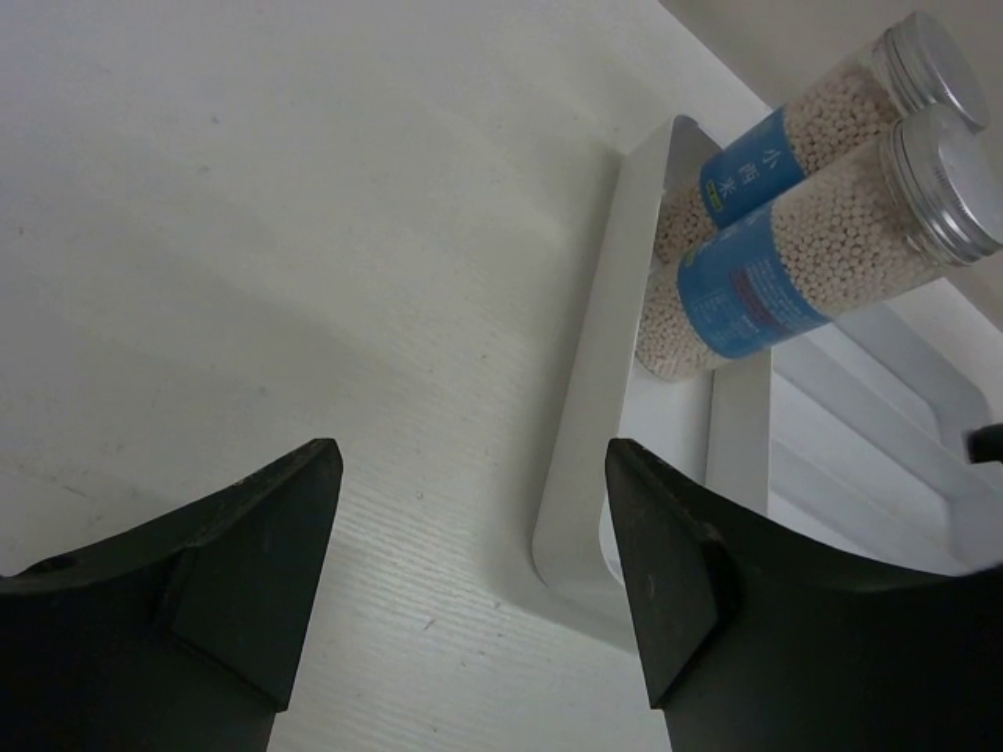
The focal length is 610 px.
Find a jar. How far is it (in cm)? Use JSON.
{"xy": [906, 210], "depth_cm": 20.8}
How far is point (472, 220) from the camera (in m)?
0.29
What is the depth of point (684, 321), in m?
0.29
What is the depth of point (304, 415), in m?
0.22
